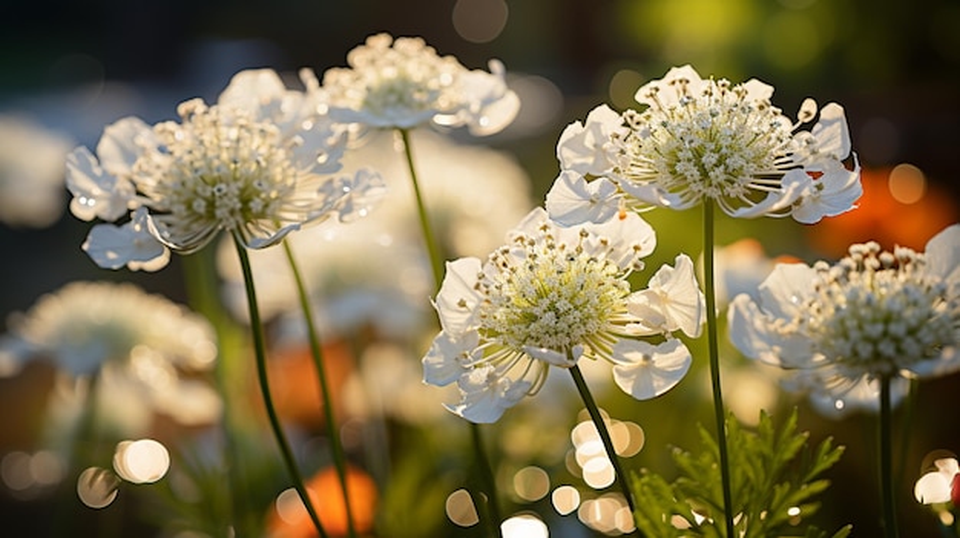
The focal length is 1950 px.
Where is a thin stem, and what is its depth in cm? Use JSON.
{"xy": [422, 212], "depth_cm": 40.9}
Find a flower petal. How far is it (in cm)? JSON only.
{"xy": [126, 246], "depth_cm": 39.5}
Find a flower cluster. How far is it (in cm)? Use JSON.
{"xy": [215, 175], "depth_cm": 39.4}
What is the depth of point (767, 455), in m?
0.365
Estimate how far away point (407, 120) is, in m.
0.420
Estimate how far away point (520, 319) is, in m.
0.358
